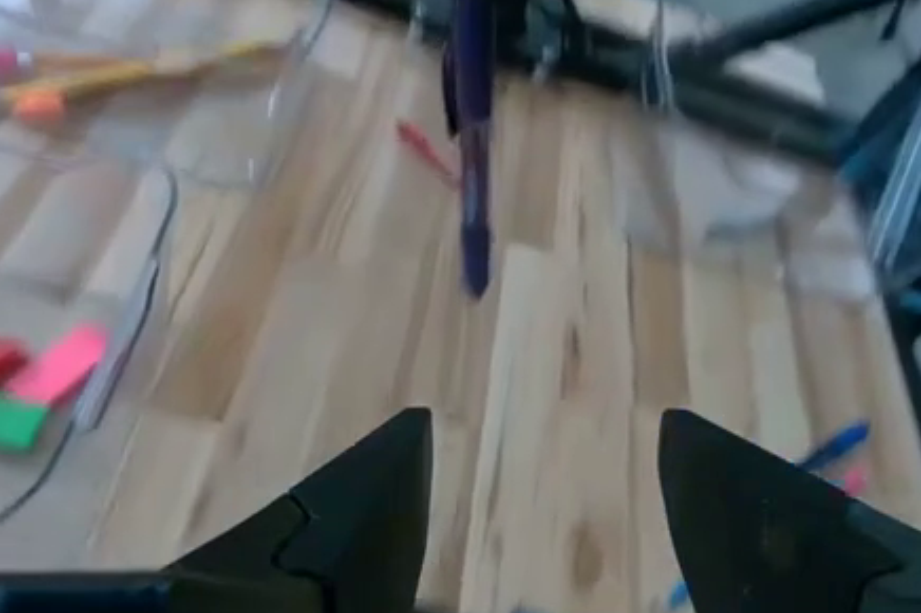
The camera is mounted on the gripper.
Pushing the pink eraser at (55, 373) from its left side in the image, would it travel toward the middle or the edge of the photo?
the middle
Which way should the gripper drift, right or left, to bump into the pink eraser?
left
